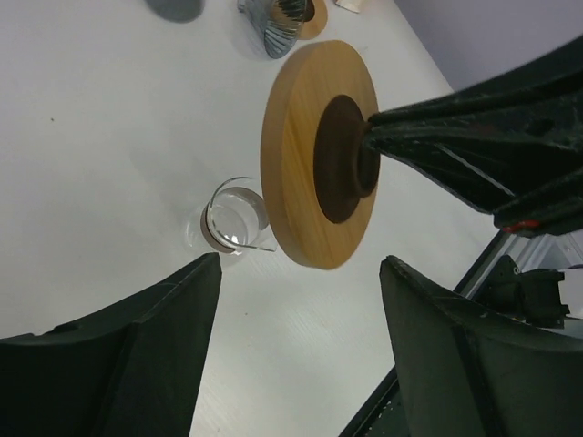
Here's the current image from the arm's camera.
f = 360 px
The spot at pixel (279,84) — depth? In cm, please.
About 15.3 centimetres
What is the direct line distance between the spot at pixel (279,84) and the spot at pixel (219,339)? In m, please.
About 0.365 metres
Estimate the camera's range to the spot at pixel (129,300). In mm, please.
About 94 millimetres
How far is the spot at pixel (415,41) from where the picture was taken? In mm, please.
About 730 millimetres
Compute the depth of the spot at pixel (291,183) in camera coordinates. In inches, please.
About 6.0 inches
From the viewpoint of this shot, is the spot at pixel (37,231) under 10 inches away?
No
